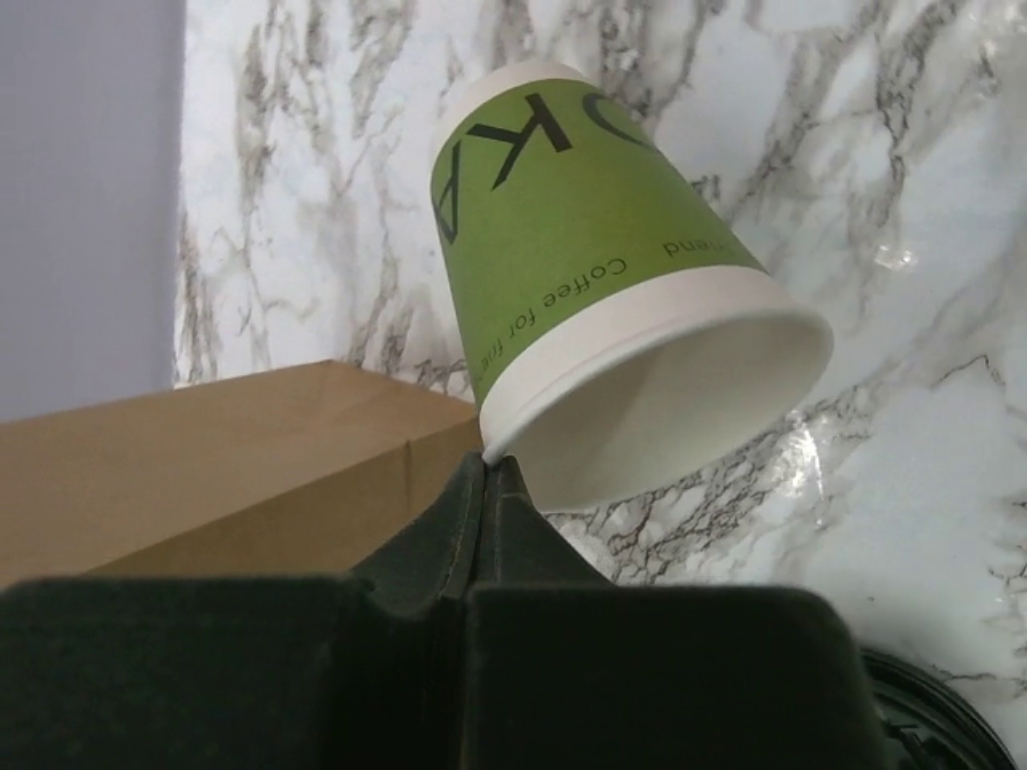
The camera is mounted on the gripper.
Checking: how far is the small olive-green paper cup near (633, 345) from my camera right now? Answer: Approximately 11.9 cm.
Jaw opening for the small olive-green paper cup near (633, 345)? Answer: Approximately 7.1 cm.
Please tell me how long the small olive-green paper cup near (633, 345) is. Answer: Approximately 11.7 cm.
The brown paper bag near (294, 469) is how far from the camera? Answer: Approximately 22.5 cm.
